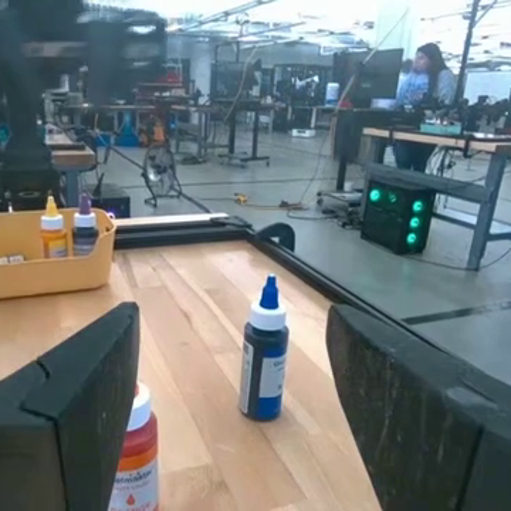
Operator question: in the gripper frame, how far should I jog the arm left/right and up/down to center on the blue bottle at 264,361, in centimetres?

right: 4.7 / down: 14.9

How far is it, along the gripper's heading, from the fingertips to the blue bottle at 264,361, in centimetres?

20.9

